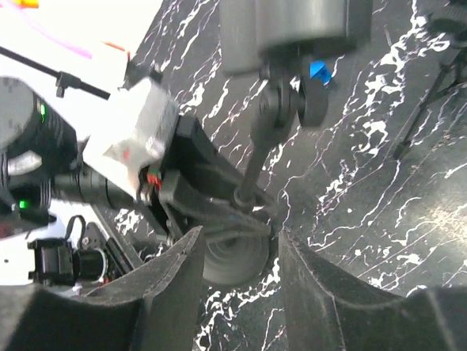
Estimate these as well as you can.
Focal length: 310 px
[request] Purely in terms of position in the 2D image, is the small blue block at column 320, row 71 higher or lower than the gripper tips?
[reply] Higher.
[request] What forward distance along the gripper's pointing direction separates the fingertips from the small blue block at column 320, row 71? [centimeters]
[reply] ~28.3 centimeters.
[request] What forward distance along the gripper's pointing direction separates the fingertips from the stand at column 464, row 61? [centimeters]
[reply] ~15.9 centimeters.
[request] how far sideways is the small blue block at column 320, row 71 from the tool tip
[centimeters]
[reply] Right 9.5 centimeters.
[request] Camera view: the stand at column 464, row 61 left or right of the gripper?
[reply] Right.
